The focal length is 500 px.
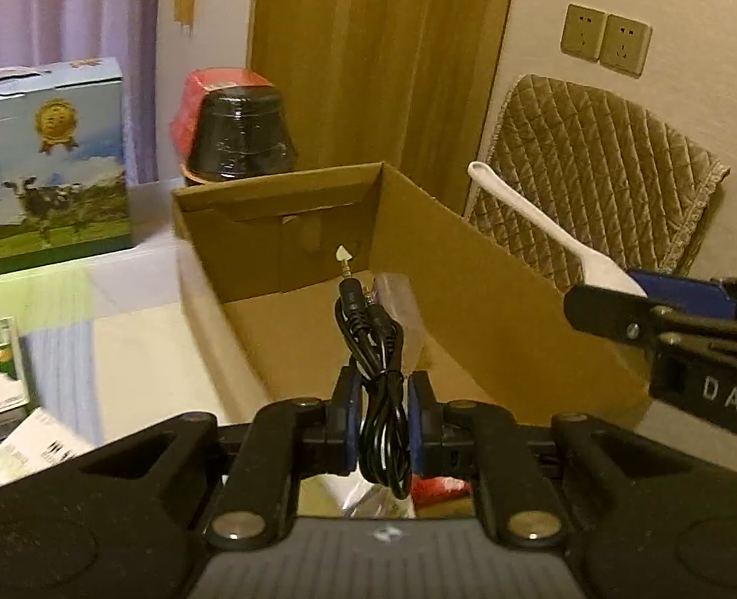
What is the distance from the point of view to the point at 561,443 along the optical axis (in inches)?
3.48

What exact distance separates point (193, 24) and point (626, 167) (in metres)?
0.833

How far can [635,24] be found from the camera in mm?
624

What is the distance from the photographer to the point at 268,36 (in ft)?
2.077

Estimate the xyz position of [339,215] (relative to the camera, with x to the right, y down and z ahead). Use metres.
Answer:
(-0.028, -0.082, 0.488)

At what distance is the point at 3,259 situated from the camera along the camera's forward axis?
1.471ft

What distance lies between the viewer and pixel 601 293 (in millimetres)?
183

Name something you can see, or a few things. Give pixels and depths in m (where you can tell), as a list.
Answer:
- coiled black audio cable (377, 363)
- open cardboard box (485, 268): 0.392 m
- quilted chair (600, 180): 0.708 m
- small clear packet (397, 295)
- white medicine carton (32, 444): 0.290 m
- bench (80, 302): 0.449 m

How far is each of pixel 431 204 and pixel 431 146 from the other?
21.25 inches

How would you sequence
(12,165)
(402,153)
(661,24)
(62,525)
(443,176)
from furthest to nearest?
(443,176) > (402,153) > (661,24) > (12,165) > (62,525)

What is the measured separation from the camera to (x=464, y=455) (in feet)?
0.320

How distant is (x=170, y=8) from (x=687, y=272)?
1.216 metres

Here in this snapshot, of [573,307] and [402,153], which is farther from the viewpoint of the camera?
[402,153]

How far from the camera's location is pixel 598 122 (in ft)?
2.283

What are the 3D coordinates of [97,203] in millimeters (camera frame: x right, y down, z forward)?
(-292, -98, 480)

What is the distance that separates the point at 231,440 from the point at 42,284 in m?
0.484

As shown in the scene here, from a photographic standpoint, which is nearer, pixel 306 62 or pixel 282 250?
pixel 282 250

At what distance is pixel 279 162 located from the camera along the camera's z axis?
0.514 metres
